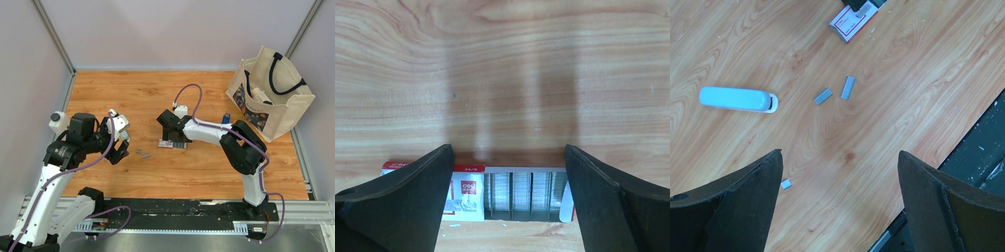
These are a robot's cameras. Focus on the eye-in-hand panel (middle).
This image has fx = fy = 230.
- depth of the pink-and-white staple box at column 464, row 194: 14.9 cm
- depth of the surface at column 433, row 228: 10.9 cm
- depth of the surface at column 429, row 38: 13.3 cm
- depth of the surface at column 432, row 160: 11.5 cm
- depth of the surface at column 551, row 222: 15.7 cm
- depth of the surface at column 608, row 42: 12.8 cm
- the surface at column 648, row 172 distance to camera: 15.1 cm
